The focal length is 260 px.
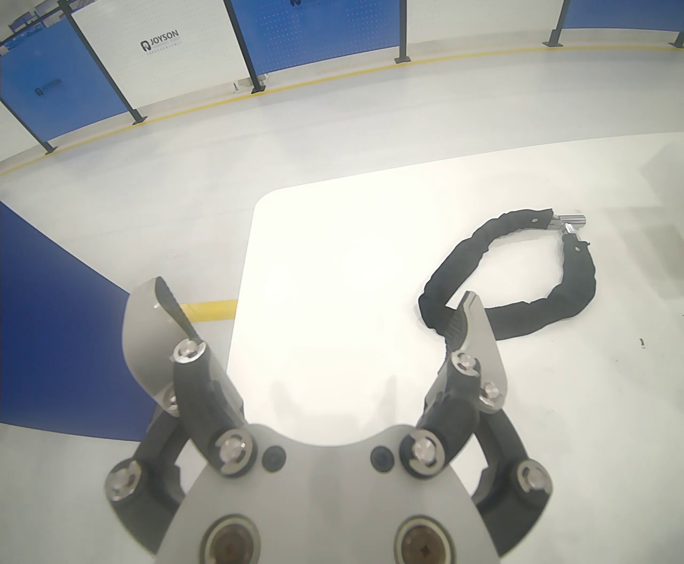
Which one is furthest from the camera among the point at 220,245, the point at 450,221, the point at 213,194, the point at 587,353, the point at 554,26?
the point at 554,26

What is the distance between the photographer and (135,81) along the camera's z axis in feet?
8.041

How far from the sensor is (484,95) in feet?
5.996

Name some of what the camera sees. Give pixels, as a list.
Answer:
- chain lock (580,280)

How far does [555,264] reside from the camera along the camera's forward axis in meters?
0.322

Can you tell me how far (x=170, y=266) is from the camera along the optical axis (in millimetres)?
1393

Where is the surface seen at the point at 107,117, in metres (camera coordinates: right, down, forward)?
(-2.577, -1.894, 2.721)

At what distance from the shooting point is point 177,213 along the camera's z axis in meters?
1.648

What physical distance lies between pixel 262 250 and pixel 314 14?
2812mm

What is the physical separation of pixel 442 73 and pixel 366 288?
8.888ft

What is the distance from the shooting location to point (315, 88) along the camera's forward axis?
2.375 meters

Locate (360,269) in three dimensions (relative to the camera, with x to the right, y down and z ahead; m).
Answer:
(0.041, -0.018, 0.371)

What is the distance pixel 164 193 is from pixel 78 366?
5.049 feet

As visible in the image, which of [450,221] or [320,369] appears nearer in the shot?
[320,369]

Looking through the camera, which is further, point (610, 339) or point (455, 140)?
point (455, 140)

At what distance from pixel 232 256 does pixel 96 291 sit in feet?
2.270

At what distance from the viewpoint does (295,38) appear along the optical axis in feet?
7.325

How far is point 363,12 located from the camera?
2065mm
